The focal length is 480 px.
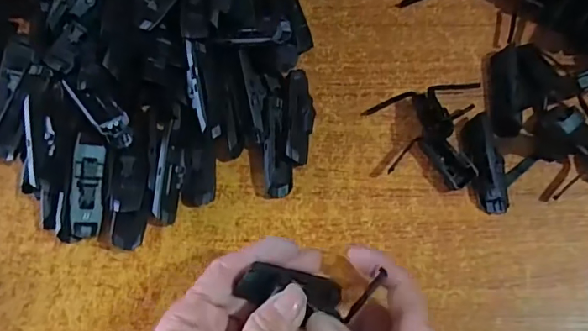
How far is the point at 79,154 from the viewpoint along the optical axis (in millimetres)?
342

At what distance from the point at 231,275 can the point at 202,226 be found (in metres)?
0.095

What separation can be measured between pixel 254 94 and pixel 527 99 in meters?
0.199

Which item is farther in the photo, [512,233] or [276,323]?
[512,233]

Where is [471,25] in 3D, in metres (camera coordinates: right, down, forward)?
(0.145, -0.114, 0.394)

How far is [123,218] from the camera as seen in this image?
0.329m

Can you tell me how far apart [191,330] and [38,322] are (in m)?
0.154

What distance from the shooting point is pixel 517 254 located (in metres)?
0.332

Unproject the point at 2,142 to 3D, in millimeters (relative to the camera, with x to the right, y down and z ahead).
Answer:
(-211, -17, 352)

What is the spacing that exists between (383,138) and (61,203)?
0.235m

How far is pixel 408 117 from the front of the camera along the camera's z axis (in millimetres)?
370

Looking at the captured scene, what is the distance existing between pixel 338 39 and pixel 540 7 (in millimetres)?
159

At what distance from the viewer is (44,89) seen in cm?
34.9

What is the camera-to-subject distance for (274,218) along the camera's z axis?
34.9 cm

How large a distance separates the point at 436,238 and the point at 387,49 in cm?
15.5

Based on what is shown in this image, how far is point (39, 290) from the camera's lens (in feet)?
1.110

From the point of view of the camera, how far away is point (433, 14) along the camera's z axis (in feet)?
1.309

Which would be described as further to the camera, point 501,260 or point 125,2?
point 125,2

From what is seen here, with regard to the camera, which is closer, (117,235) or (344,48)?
(117,235)

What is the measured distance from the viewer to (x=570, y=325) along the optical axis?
31.4cm

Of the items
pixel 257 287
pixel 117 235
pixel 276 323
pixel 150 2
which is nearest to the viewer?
pixel 276 323

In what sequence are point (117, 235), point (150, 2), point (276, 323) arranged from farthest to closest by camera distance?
1. point (150, 2)
2. point (117, 235)
3. point (276, 323)

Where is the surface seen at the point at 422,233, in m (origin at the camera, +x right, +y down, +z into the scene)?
(0.091, 0.048, 0.341)
